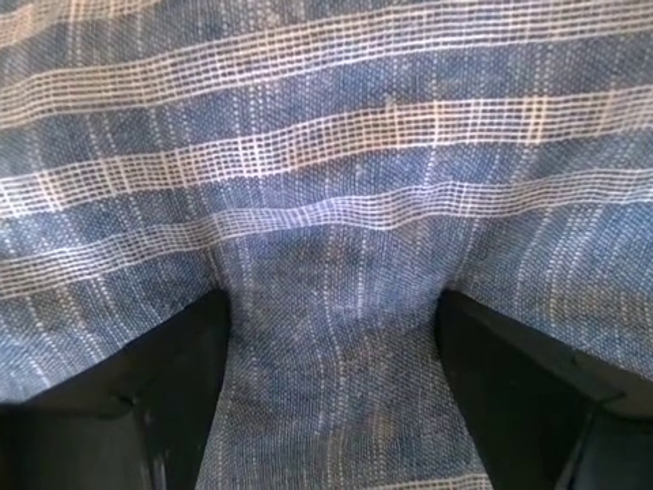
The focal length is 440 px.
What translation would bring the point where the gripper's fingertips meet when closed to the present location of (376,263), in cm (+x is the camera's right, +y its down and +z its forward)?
(0.8, -1.5, -1.2)

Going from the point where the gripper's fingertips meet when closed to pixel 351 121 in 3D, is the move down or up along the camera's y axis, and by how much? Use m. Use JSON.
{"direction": "up", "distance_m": 0.043}

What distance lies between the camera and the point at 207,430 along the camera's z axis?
3.46 inches

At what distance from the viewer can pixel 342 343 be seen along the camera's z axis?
104 mm

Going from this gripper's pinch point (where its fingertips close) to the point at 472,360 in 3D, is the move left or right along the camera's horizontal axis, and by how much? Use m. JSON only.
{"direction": "right", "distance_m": 0.027}

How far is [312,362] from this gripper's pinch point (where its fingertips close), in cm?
1.2

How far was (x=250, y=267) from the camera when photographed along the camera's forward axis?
0.10 m

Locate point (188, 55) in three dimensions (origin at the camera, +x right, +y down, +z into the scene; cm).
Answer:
(-2.6, -3.5, 8.0)

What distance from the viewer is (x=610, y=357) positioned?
107mm

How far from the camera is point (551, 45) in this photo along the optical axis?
0.08 metres

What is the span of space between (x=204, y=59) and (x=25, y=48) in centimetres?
3.9

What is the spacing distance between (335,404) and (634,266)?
0.245ft

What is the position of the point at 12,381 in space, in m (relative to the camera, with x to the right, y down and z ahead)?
(-0.076, 0.033, 0.100)

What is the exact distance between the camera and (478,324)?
90 mm

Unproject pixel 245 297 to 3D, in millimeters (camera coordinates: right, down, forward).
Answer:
(-19, 12, 99)

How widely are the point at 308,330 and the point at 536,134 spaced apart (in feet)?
0.20

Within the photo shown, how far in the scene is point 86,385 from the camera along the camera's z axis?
0.06 metres

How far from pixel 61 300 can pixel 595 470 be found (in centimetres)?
10.2

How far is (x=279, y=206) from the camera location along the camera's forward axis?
9.2cm

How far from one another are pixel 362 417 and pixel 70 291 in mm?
75

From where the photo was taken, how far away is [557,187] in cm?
9.6
